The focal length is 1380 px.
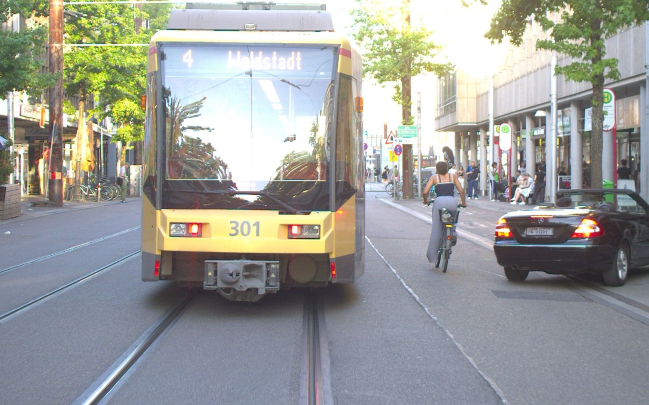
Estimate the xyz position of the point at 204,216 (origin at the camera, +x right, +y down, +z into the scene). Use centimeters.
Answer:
(-120, 14, 1381)

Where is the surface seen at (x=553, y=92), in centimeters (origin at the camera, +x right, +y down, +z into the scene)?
(884, -424, 5352)

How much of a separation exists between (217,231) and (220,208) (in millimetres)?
293

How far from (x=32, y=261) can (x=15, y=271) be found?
2.20 metres

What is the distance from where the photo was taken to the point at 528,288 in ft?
62.0

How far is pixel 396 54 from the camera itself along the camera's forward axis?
7139 cm

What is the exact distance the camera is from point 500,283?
19454 millimetres

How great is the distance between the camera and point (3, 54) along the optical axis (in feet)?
140

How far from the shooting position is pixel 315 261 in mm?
14584

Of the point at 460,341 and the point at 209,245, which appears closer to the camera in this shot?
the point at 460,341

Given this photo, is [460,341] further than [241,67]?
No

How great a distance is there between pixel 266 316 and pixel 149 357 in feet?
10.0

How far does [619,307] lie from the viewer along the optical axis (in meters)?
16.6

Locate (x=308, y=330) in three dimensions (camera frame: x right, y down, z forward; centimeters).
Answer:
(-15, 120, 1312)

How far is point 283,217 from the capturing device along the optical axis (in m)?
13.8

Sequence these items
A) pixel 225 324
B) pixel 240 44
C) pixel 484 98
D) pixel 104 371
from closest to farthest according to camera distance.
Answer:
pixel 104 371, pixel 225 324, pixel 240 44, pixel 484 98

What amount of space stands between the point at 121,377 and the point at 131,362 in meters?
0.59

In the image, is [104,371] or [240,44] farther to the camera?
[240,44]

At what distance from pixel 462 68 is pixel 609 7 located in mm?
45558

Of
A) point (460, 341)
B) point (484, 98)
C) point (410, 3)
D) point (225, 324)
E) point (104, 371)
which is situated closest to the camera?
point (104, 371)

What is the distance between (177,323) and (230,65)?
280 cm

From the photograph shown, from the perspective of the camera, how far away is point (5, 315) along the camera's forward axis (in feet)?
47.0

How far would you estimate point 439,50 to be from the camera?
71.5m
